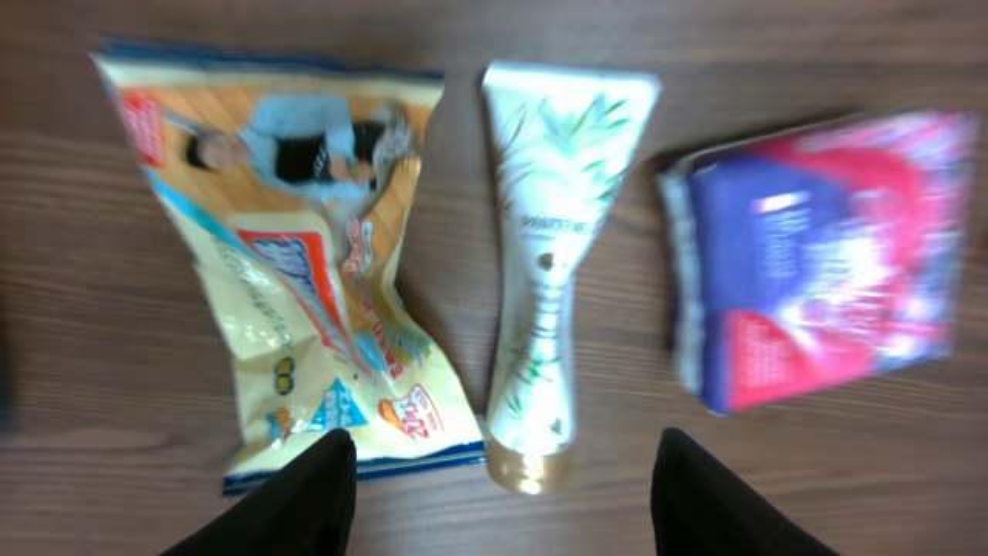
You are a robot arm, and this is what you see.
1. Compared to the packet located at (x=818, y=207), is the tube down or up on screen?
Up.
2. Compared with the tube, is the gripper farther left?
Yes.
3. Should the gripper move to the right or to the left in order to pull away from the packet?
Left.
